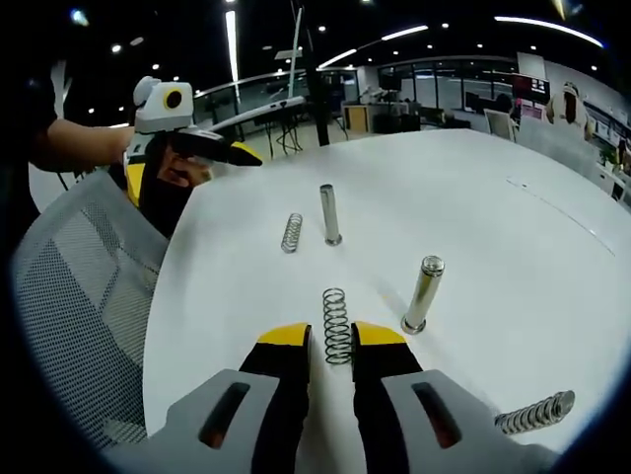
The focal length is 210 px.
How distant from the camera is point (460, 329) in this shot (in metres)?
0.11

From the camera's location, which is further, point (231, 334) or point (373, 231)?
point (373, 231)

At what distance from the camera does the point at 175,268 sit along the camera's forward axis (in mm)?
206

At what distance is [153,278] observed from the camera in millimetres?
200

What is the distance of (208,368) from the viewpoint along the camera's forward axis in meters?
0.11

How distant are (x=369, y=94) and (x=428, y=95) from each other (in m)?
1.61

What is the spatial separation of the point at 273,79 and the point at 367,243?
19.269 feet

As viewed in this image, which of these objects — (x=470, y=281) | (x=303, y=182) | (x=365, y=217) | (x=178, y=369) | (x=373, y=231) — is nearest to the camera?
(x=178, y=369)

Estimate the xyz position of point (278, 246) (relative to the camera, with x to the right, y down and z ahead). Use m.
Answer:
(-0.047, 0.014, 0.215)

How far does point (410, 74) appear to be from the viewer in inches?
162.49

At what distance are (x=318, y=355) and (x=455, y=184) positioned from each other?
1.032 feet

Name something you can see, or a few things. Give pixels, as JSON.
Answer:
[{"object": "mesh chair", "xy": [79, 297]}]

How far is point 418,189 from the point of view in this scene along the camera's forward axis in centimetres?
28.0

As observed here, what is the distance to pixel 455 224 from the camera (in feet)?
0.66

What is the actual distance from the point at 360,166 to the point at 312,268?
0.914ft

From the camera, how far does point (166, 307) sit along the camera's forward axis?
0.15m

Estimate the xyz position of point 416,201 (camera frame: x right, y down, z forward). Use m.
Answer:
(0.121, -0.040, 0.251)

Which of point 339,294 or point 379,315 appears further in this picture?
point 339,294
